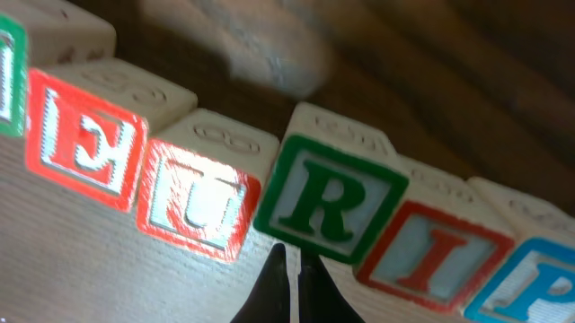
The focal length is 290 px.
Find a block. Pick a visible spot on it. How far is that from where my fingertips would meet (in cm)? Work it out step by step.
Where the fingertips would meet: at (283, 267), depth ≈ 9.5 cm
Block: at (338, 185), depth ≈ 6.7 cm
Ahead = object depth - fingertip depth = 6.7 - 9.5 = -2.8 cm
Right of the fingertips ≈ 1.3 cm
Down from the fingertips ≈ -2.9 cm
Straight-line distance = √(ahead² + right² + down²) = √((-2.8)² + 1.3² + (-2.9)²) = 4.2 cm
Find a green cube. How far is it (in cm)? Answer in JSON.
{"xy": [16, 45], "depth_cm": 6.4}
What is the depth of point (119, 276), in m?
0.134
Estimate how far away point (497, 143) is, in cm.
8.9
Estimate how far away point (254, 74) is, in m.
0.089
